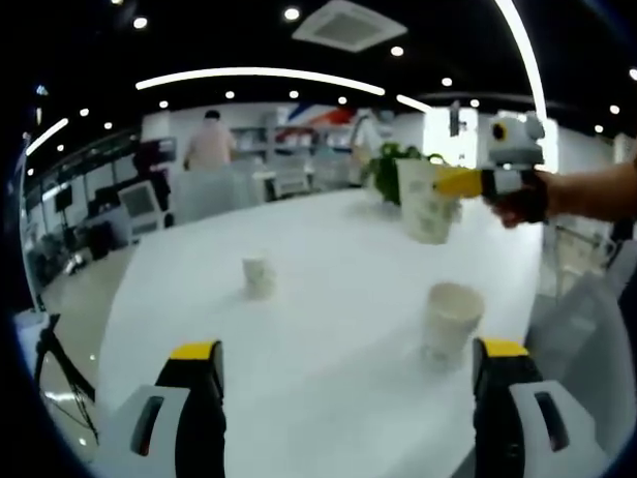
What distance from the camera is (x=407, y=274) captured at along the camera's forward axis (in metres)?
0.453

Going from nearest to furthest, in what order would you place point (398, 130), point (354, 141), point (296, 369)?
point (296, 369) < point (354, 141) < point (398, 130)

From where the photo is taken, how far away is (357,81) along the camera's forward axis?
3683 mm

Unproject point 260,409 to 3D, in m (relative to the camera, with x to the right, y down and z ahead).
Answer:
(-0.075, 0.195, 0.194)

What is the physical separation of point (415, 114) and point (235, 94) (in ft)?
16.308

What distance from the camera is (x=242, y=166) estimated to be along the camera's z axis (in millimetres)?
1100

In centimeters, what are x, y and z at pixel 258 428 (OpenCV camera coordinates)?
(-7.5, 20.6, 16.9)

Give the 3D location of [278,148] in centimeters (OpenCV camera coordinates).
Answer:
(-101.0, -221.1, 504.7)

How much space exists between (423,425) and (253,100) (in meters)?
5.783

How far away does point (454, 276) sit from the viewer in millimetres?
424

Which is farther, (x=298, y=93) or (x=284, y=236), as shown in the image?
(x=298, y=93)

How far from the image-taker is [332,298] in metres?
0.397

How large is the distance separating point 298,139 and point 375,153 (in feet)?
13.988

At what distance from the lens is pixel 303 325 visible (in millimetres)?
334

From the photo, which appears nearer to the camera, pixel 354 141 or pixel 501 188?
pixel 501 188

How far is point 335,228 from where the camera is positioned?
2.469 ft

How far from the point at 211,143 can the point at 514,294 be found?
8.508ft

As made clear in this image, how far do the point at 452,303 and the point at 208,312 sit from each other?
396mm

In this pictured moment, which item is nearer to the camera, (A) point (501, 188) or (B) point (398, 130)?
(A) point (501, 188)

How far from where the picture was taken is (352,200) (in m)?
1.171

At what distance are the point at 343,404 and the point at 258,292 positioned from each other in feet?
0.853

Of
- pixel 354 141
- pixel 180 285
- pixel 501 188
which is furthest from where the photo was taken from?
pixel 354 141

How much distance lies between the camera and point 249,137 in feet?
15.147
